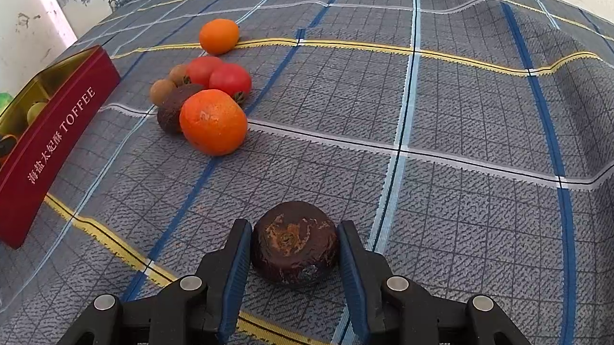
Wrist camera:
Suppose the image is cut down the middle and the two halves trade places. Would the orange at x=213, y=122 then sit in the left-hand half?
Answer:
no
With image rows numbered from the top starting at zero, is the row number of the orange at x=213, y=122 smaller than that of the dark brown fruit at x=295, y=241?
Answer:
yes
